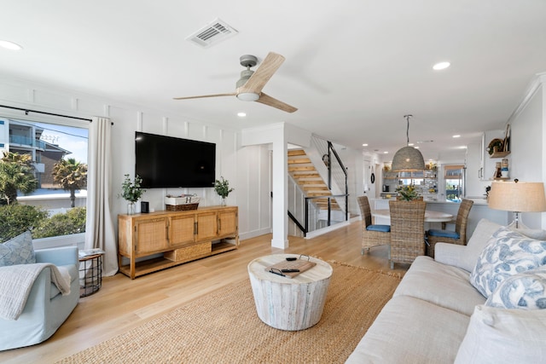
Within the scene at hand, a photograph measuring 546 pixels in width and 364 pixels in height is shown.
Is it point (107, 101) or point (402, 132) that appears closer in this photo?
point (107, 101)

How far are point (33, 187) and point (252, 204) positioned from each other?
12.0ft

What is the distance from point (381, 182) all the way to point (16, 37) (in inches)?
474

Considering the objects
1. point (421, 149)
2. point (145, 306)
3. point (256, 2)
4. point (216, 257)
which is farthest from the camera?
point (421, 149)

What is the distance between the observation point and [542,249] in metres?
1.56

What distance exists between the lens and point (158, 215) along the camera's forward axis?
3.73 metres

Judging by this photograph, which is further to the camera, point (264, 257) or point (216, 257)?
point (216, 257)

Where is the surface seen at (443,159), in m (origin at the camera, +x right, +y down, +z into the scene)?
(6.54, -0.85, 10.08)

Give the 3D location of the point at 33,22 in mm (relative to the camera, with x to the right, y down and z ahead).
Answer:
(-1741, -1160, 1908)

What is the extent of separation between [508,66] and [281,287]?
10.1ft

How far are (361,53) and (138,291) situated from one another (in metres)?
3.44

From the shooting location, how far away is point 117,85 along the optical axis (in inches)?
123

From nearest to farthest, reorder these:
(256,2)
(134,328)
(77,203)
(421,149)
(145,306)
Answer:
(256,2) < (134,328) < (145,306) < (77,203) < (421,149)

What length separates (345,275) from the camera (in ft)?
11.5

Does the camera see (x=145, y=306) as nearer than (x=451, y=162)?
Yes

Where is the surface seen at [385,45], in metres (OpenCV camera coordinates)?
(0.94, -1.15, 2.21)

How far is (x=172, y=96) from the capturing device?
3.51m

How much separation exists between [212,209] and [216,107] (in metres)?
1.69

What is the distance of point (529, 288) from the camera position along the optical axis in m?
1.05

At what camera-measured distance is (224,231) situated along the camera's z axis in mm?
4672

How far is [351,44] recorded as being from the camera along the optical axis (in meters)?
2.19

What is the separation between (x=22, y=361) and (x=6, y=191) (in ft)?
6.65

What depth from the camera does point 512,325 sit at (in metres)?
0.77
